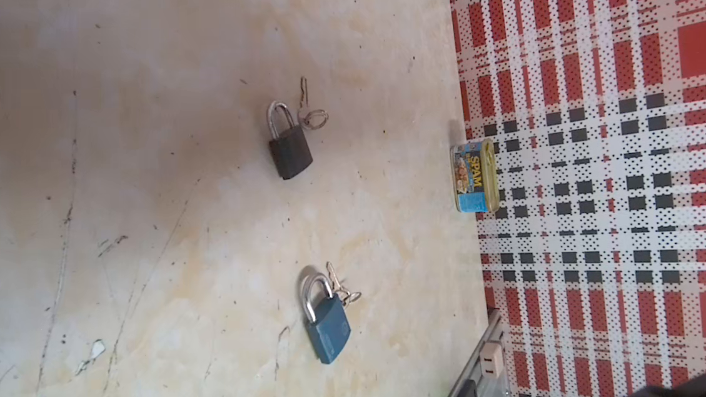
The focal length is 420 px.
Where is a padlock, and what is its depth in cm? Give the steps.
Position in the image: (289, 145)
Opposite edges: (276, 101), (297, 174)
Size in the image = sqrt((297 - 276)**2 + (174 - 101)**2) = 76 px
Real size ~ 5.4 cm
Depth = focal length * real size / size in the image = 420 * 5.4 / 76 = 29.8 cm
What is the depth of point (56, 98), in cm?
18.6
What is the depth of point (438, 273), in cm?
54.7
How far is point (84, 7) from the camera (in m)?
0.20
